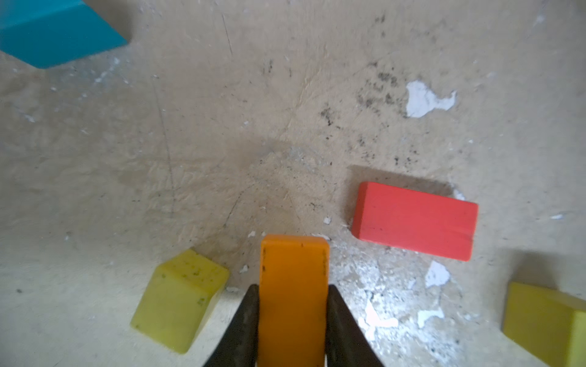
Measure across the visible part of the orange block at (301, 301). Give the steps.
Real size ≈ 2.7 cm
Edges: (259, 300), (326, 303)
Size in pixels = sqrt((326 - 259)^2 + (303 - 300)^2) = 67 px
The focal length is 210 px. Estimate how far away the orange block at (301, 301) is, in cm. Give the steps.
Distance = focal length * real size / size in pixels = 210 * 2.7 / 67 = 8.5 cm
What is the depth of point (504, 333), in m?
0.118
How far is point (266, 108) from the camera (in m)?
0.127
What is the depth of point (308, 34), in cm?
12.8
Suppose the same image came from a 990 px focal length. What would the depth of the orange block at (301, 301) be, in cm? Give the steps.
Distance = focal length * real size / size in pixels = 990 * 2.7 / 67 = 39.9 cm
